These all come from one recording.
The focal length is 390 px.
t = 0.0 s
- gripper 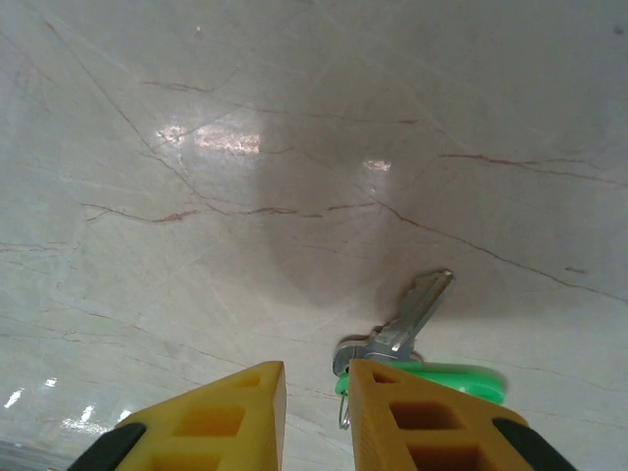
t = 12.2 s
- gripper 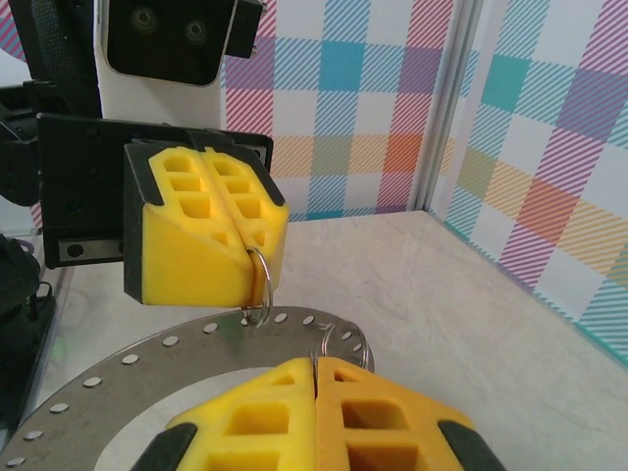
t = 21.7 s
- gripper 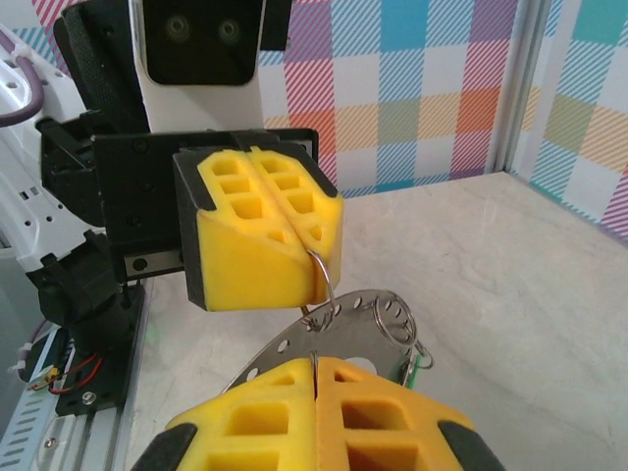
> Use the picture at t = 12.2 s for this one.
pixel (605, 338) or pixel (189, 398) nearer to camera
pixel (189, 398)
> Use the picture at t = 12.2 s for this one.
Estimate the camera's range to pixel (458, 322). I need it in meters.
0.569
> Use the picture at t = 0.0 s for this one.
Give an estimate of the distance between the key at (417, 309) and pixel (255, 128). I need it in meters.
0.057
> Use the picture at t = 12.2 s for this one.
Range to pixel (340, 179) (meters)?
0.851
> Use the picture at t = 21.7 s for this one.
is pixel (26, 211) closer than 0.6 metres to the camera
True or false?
true
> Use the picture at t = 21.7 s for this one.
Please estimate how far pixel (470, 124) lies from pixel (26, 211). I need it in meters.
0.780
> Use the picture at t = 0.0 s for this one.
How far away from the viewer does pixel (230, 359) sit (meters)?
0.129
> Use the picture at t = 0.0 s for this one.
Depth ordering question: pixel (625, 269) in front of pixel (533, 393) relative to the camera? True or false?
true
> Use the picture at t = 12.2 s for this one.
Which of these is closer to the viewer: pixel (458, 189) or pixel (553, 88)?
pixel (553, 88)
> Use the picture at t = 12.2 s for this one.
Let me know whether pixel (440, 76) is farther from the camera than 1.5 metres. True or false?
false
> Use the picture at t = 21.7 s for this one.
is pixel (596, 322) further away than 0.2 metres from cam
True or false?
true
